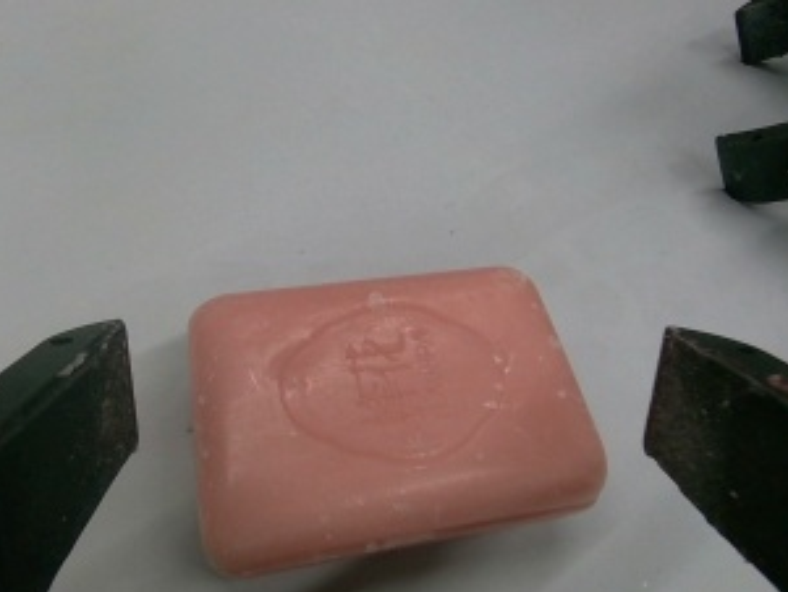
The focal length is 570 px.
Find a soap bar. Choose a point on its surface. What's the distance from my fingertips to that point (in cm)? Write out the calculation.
Where the fingertips would meet: pixel (381, 352), depth: about 11.4 cm
Soap bar: pixel (396, 433), depth: about 10.3 cm
Forward = object depth - fingertip depth = 10.3 - 11.4 = -1.1 cm
Right of the fingertips: about 0.2 cm
Down from the fingertips: about 1.4 cm
Distance = sqrt(forward^2 + right^2 + down^2) = sqrt((-1.1)^2 + 0.2^2 + 1.4^2) = 1.8 cm
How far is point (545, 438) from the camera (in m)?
0.104
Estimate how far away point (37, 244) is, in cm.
14.9
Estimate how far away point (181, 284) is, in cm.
14.7
